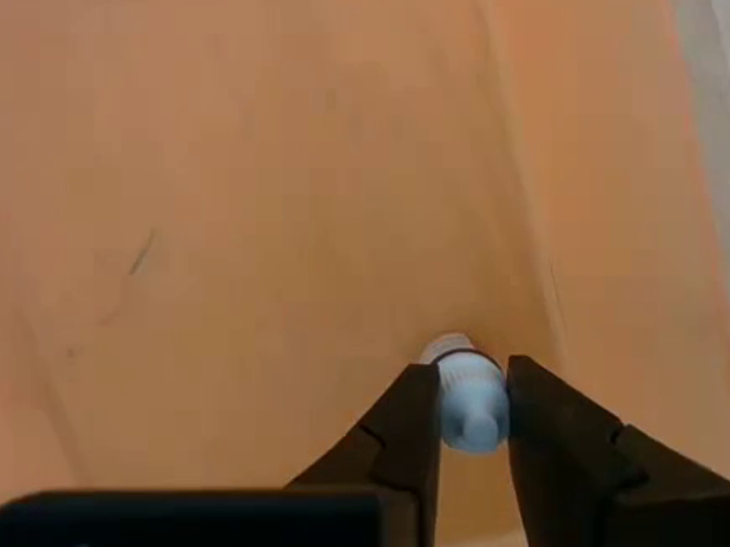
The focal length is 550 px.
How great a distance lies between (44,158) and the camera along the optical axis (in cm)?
13.5

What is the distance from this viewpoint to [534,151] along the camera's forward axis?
12.4cm

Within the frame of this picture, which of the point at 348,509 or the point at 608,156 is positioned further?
the point at 608,156

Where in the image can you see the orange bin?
[213, 234]

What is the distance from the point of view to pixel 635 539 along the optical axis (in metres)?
0.05

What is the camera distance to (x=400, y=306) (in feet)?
0.42

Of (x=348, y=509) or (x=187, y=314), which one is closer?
(x=348, y=509)

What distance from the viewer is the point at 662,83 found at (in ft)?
0.40

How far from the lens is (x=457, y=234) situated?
5.00 inches

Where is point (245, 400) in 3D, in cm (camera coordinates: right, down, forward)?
(-2.8, 3.1, 13.4)

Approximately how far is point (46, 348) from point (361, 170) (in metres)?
0.09

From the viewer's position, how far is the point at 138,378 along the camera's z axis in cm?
13.6

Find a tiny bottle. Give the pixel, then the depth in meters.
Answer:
[464,396], 0.093 meters

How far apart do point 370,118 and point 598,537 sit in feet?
0.32

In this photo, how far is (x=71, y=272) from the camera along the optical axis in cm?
13.6

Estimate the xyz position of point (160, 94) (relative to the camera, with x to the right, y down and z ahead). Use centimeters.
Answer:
(-4.7, -4.2, 13.2)

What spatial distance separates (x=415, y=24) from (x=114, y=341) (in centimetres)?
10.4

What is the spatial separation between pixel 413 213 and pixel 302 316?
0.04m
